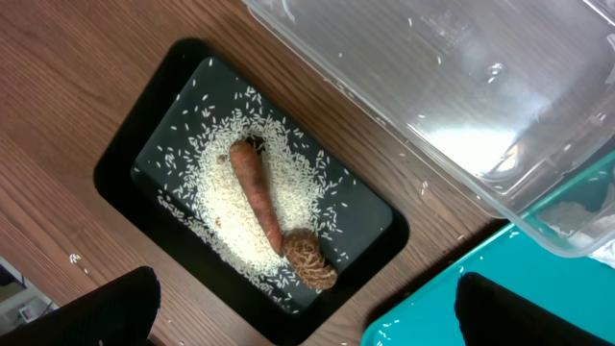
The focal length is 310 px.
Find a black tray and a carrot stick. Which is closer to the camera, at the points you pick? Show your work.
Black tray: pixel (131, 181), depth ~ 34.6 cm
Carrot stick: pixel (242, 153), depth ~ 29.6 cm
Compare the depths: 29.6 < 34.6
Closer: carrot stick
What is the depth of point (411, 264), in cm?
31.9
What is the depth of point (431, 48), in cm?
27.3
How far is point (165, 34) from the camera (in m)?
0.308
